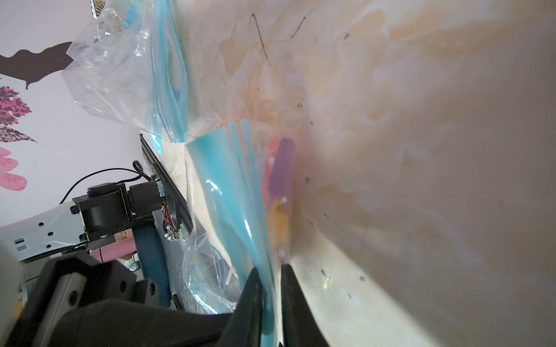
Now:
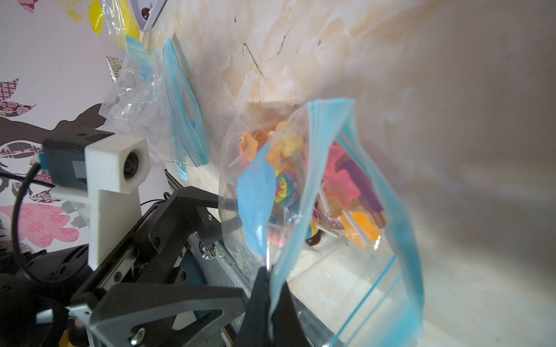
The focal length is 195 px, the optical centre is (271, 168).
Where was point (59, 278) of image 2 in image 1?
moved
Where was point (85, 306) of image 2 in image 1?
moved
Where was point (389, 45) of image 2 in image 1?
[438, 63]
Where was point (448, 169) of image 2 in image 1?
[470, 233]
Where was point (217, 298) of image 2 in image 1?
moved
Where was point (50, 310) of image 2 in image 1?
moved
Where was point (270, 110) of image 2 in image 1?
[267, 102]
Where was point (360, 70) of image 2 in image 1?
[391, 84]
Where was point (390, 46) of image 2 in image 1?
[439, 64]
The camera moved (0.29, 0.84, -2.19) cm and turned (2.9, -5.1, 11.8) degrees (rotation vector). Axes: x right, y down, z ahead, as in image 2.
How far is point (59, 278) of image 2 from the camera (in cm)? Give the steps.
Same point in image 1: it moved, so can't triangulate
Depth by eye ≈ 14.8 cm
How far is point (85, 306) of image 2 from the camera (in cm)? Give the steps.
Same point in image 1: it moved, so can't triangulate
Depth by eye ≈ 11.6 cm
